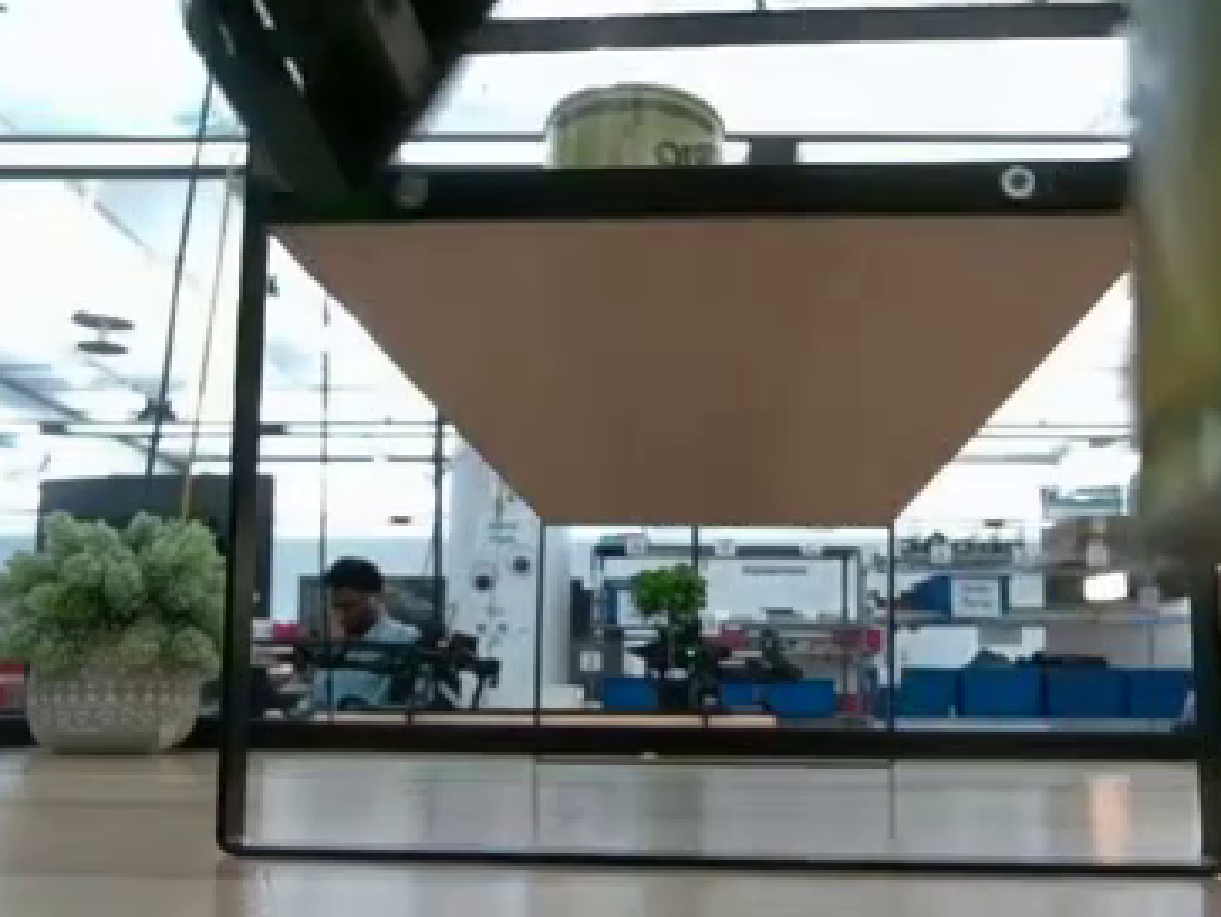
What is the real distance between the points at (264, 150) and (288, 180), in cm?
0.6
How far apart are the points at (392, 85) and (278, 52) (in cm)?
3.5
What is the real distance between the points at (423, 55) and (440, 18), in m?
0.014
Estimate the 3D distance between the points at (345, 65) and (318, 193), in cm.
2.6
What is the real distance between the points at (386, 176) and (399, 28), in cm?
3.2
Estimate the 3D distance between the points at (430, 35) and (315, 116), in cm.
3.9
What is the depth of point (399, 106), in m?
0.191
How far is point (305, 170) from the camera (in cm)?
17.6
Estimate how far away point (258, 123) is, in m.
0.170
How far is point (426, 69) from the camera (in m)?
0.194
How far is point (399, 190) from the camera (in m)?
0.184
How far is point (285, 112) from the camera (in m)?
0.164
